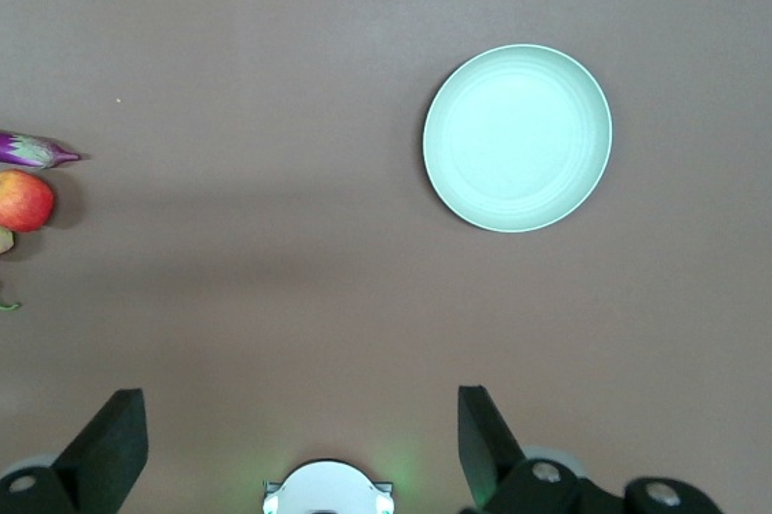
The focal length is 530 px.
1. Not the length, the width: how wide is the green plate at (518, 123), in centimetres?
22.2 cm
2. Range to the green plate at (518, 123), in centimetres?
64.1 cm
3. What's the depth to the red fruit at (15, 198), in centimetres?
63.2 cm
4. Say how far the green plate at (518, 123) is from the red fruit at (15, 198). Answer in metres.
0.613 m
